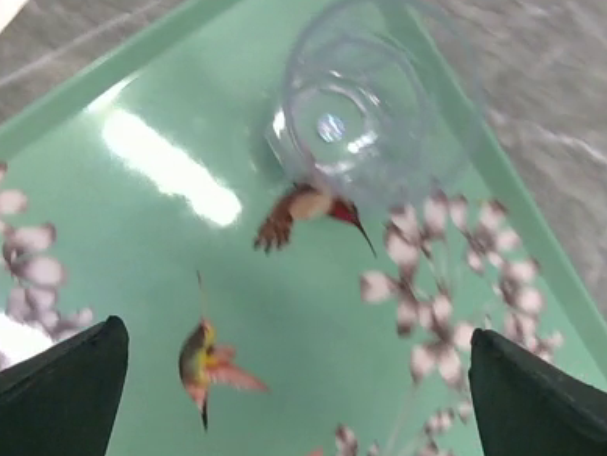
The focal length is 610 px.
Depth to the spot at pixel <195, 241>, please. (in mm) Just the number.
316

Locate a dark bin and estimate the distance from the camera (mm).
dark bin not visible

Where in the image can you see the tray?
<230, 61>

What's the range from the camera to the spot at pixel <5, 242>? (in mm) Just the number.
296

